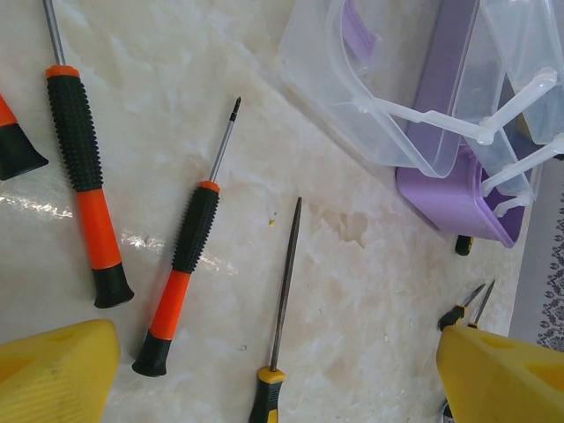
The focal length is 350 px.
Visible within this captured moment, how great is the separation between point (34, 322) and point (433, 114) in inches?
8.49

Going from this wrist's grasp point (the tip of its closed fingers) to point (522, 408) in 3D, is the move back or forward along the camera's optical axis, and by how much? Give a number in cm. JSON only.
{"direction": "back", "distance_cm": 3.0}

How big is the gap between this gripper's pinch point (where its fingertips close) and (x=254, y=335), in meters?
0.128

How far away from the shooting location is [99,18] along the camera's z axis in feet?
0.463

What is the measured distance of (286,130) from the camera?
21.9 centimetres

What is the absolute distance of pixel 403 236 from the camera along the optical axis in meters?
0.335

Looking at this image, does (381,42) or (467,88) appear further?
(381,42)

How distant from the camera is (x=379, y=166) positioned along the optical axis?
0.970ft

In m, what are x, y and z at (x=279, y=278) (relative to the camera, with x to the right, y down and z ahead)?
(0.002, 0.041, 0.225)

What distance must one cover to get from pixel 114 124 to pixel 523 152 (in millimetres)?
254

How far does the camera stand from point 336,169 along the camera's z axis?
0.837ft

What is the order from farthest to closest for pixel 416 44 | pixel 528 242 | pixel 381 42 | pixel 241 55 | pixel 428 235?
1. pixel 528 242
2. pixel 428 235
3. pixel 416 44
4. pixel 381 42
5. pixel 241 55

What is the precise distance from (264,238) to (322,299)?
0.256ft

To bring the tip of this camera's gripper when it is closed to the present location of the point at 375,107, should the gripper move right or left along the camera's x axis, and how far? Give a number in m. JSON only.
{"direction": "right", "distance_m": 0.053}

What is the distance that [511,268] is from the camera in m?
0.631

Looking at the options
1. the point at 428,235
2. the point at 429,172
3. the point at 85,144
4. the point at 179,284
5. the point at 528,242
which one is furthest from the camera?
the point at 528,242

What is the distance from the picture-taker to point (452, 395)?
0.088m

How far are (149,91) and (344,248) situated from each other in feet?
0.587

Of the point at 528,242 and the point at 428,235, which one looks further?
the point at 528,242

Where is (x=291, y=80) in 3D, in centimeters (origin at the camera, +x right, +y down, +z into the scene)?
(0.9, -8.4, 21.6)

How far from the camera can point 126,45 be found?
14.9cm

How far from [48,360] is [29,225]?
0.083 meters

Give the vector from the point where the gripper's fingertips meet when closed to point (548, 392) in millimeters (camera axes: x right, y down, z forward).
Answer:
(47, -3, -34)

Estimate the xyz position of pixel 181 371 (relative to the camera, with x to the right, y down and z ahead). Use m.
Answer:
(-0.050, 0.083, 0.182)

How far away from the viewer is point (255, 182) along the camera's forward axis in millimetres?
205

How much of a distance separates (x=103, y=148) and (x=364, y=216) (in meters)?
0.204

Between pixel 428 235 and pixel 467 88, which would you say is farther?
pixel 428 235
